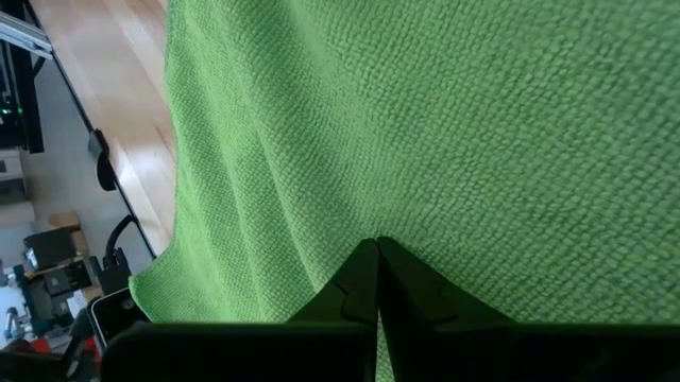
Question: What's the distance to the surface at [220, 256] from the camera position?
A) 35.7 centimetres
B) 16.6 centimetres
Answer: B

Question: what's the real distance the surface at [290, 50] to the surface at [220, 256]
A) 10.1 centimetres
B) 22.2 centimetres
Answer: A

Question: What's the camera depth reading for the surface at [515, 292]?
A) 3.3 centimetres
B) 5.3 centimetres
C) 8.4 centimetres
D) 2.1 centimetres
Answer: C

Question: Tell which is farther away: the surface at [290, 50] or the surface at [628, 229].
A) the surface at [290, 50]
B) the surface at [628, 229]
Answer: A

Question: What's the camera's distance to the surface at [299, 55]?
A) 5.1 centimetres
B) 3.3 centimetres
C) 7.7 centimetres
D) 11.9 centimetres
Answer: D

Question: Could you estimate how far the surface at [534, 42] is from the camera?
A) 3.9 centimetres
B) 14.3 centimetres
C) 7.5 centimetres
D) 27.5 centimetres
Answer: C

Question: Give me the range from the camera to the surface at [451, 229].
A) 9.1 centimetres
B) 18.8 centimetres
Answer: A

